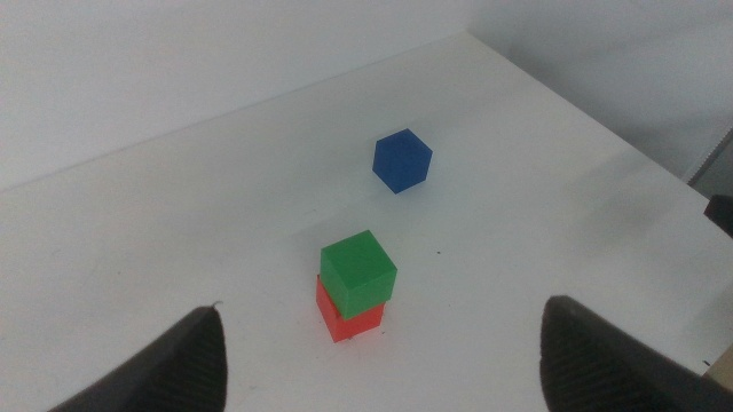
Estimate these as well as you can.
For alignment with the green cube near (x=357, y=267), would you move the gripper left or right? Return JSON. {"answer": "left"}
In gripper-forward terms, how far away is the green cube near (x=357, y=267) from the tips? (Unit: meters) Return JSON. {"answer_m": 0.295}
